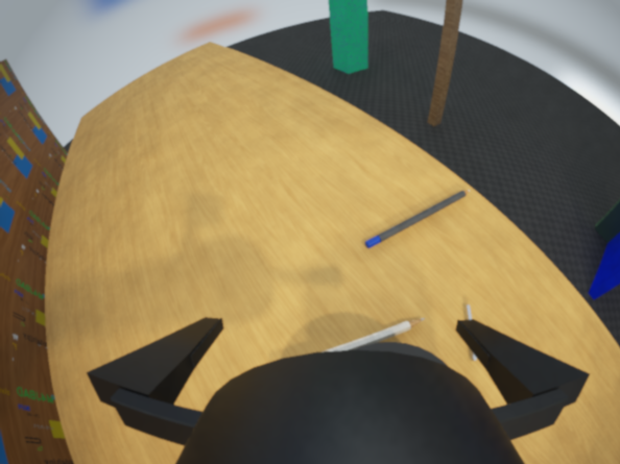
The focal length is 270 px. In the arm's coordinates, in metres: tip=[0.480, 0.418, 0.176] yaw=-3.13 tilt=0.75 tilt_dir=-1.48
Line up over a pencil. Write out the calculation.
Pencil: pixel (378, 336)
Spot straight below the gripper: (346, 359)
Gap right in the picture: about 0.025 m
Gap up in the picture: about 0.018 m
Picture right, in the arm's axes = (cos(yaw), sin(yaw)) = (cos(-3.13), sin(-3.13)) = (-1.000, -0.012)
Picture up, in the arm's axes = (-sin(yaw), cos(yaw)) = (0.012, -1.000)
Move = gap right * picture right + gap up * picture up = 0.025 * (-1.000, -0.012) + 0.018 * (0.012, -1.000) = (-0.025, -0.018) m
Target = tip + move = (0.480, 0.418) + (-0.025, -0.018) = (0.455, 0.400) m
Distance to move = sqrt((-0.025)^2 + (-0.018)^2) = 0.031 m
Lined up already (within 0.02 m)? 0.031 >= 0.02, so no
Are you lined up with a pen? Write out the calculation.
Pen: pixel (414, 219)
Spot straight below the gripper: (346, 359)
Gap right in the picture: about 0.070 m
Gap up in the picture: about 0.131 m
Picture right, in the arm's axes = (cos(yaw), sin(yaw)) = (cos(-3.13), sin(-3.13)) = (-1.000, -0.012)
Picture up, in the arm's axes = (-sin(yaw), cos(yaw)) = (0.012, -1.000)
Move = gap right * picture right + gap up * picture up = 0.070 * (-1.000, -0.012) + 0.131 * (0.012, -1.000) = (-0.068, -0.132) m
Target = tip + move = (0.480, 0.418) + (-0.068, -0.132) = (0.412, 0.286) m
Distance to move = sqrt((-0.068)^2 + (-0.132)^2) = 0.148 m
Lined up (within 0.02 m)? 0.148 >= 0.02, so no
